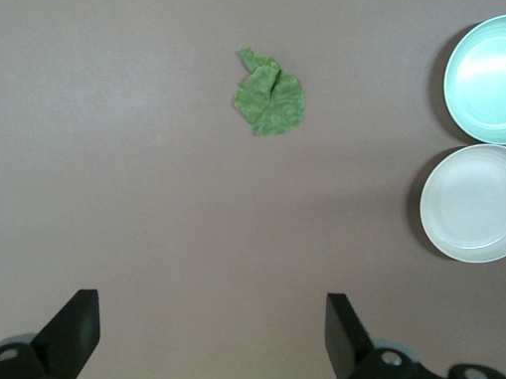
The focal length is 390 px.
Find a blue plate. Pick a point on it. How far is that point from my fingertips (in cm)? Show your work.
Where the fingertips would meet: pixel (213, 312), depth ≈ 16.4 cm
Blue plate: pixel (498, 75), depth ≈ 60.8 cm
Ahead = object depth − fingertip depth = 60.8 − 16.4 = 44.4 cm
Right of the fingertips ≈ 42.5 cm
Down from the fingertips ≈ -20.8 cm
Straight-line distance = √(ahead² + right² + down²) = √(44.4² + 42.5² + (-20.8)²) = 64.9 cm
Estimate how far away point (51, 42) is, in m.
0.621
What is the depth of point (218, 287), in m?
0.675
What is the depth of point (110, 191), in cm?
65.5
